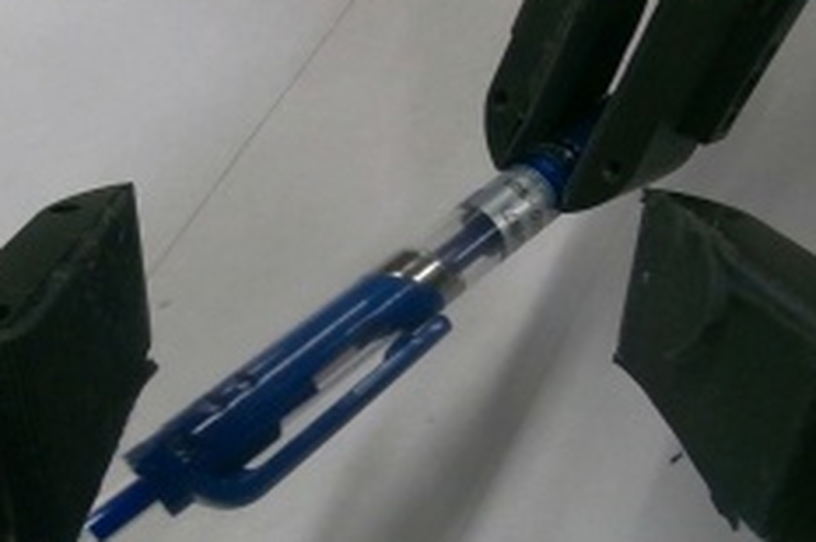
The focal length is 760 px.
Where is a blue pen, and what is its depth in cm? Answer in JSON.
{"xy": [204, 459], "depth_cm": 10.3}
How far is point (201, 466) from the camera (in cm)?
10.2
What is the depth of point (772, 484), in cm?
8.1
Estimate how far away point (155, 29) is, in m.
0.22
